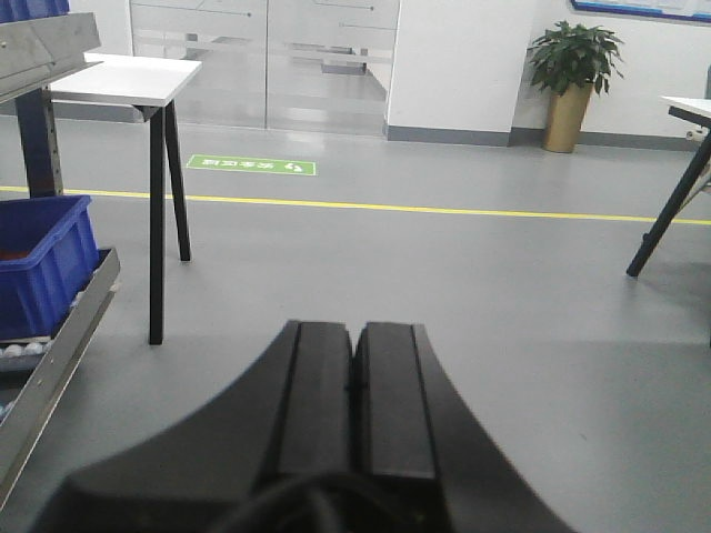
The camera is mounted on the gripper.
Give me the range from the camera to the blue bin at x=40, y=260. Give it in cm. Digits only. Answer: 105.6
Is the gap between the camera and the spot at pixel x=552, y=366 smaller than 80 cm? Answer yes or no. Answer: No
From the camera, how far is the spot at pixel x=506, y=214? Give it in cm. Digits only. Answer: 285.2
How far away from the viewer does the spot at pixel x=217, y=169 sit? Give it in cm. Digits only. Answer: 311.9
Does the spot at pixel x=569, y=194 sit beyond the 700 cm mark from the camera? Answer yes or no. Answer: No
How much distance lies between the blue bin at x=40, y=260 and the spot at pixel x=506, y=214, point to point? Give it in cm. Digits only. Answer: 229.7
